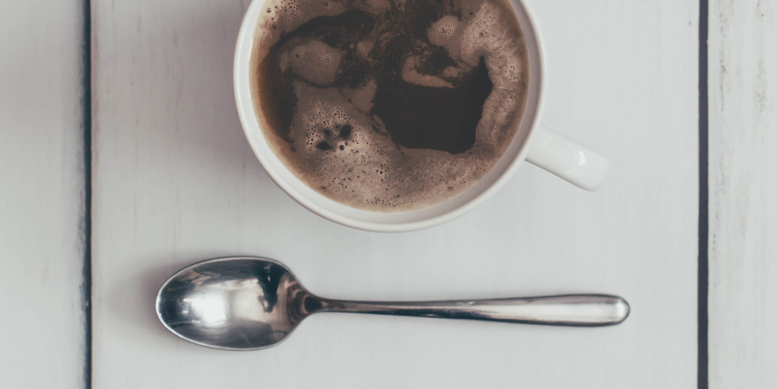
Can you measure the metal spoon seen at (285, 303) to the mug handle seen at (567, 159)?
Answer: 0.09 m
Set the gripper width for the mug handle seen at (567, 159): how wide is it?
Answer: 0.01 m
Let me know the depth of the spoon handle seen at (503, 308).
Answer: 0.17 m
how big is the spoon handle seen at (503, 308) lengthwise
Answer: 0.09 m
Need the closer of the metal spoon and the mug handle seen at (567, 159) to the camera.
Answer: the mug handle
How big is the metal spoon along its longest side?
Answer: 0.14 m
